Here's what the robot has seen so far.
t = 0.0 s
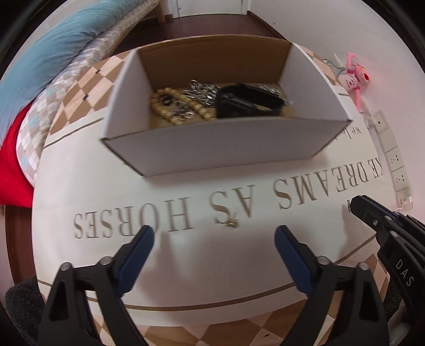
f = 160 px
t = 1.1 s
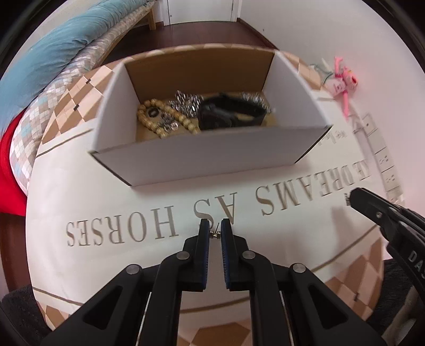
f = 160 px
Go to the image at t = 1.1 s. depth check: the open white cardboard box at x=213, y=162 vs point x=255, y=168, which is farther Point x=255, y=168 is further away.
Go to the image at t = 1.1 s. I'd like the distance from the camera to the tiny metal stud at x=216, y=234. 13.8 cm.
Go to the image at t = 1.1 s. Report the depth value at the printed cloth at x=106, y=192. Approximately 14.7 cm.
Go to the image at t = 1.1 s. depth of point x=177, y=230 It's 13.9 cm away.
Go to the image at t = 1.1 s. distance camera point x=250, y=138 The depth is 10.3 cm.
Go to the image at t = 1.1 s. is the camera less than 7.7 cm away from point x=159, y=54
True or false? False.
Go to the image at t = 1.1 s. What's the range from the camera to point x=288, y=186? Its depth is about 15.7 cm.
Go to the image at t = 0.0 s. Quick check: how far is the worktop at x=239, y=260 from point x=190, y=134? Straight line: 10.7 cm.
